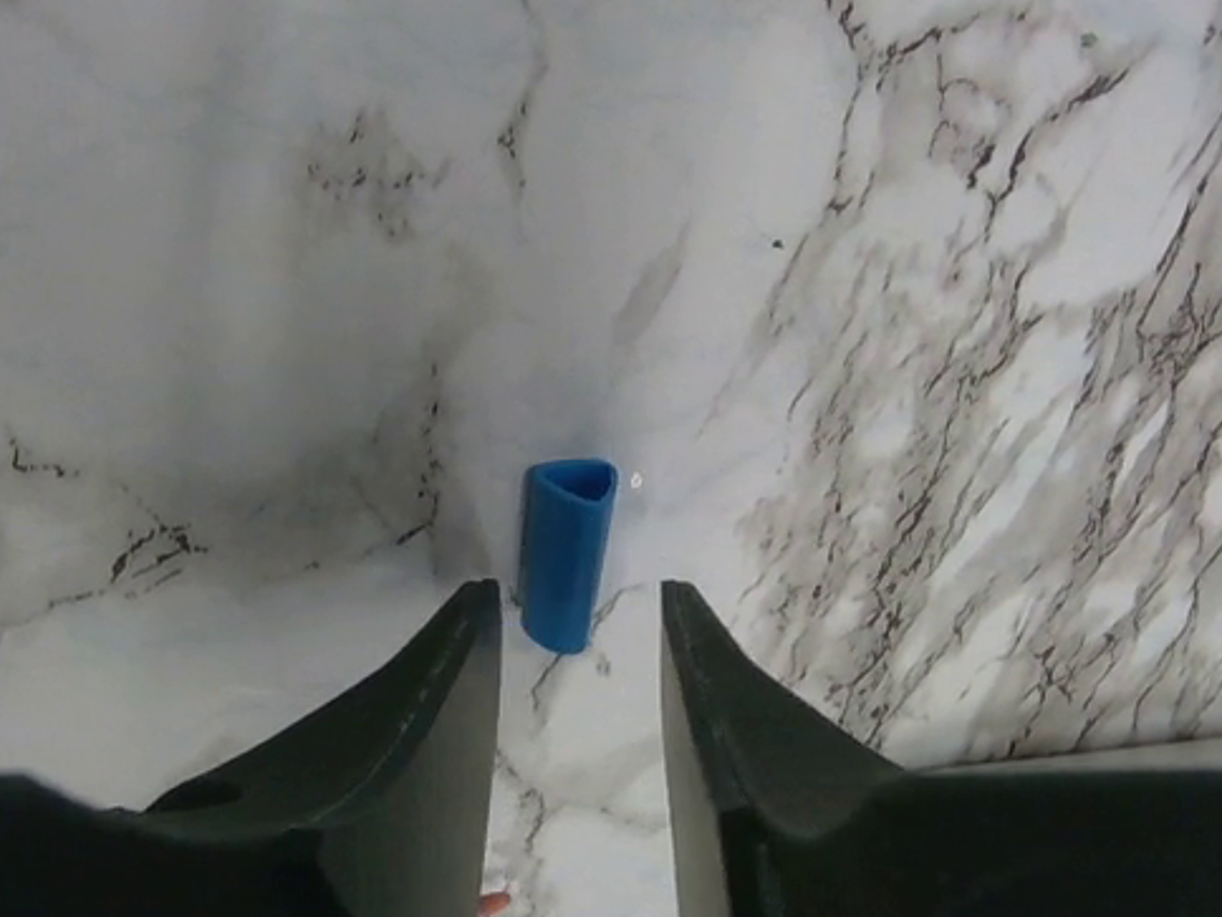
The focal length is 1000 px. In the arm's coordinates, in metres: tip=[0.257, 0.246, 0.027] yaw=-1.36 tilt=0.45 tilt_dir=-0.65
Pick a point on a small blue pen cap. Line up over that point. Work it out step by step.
Small blue pen cap: pixel (569, 491)
Where the gripper would land: (567, 581)
Error right in the image: about 0.003 m
Error up in the image: about 0.013 m
Image right, in the arm's axes = (cos(yaw), sin(yaw)) = (cos(-1.36), sin(-1.36)) = (0.209, -0.978)
Image up, in the arm's axes = (-sin(yaw), cos(yaw)) = (0.978, 0.209)
Move = error right * image right + error up * image up = 0.003 * (0.209, -0.978) + 0.013 * (0.978, 0.209) = (0.013, 0.000) m
New position = tip + move = (0.257, 0.246) + (0.013, 0.000) = (0.270, 0.246) m
Length of the move = sqrt(0.013^2 + 0.000^2) = 0.013 m
Lined up before the move (within 0.02 m)? 0.013 < 0.02, so yes
